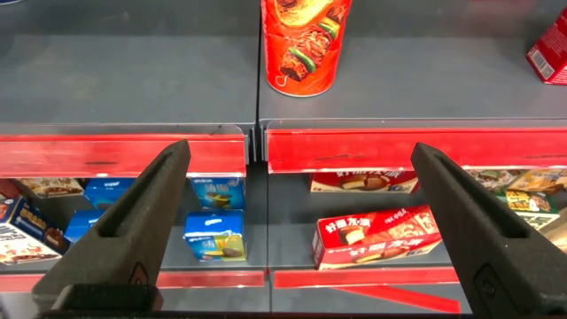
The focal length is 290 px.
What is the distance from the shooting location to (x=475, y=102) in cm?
26.1

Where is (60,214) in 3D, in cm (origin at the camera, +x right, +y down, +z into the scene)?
(-46.6, 11.7, 60.6)

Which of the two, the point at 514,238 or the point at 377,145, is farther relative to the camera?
the point at 377,145

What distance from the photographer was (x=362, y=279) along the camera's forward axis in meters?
0.58

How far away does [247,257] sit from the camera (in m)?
0.58

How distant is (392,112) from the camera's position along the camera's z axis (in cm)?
25.5

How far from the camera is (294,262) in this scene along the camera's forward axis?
57.6 centimetres

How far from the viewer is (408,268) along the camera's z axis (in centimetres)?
57.5

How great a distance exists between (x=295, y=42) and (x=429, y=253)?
53.0cm

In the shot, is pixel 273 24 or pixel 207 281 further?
pixel 207 281

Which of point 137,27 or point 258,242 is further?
point 258,242

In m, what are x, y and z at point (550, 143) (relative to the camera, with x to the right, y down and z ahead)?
(0.237, -0.014, 0.254)

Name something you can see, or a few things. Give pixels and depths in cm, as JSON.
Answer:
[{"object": "red can", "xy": [301, 44], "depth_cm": 22.5}, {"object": "red box", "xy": [381, 239], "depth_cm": 49.6}]

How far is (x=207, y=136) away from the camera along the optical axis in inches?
9.58

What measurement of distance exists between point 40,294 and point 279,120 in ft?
0.67

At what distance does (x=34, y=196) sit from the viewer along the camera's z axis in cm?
62.6

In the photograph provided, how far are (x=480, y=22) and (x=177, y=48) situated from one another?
35.1 centimetres

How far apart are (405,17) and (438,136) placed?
179 mm
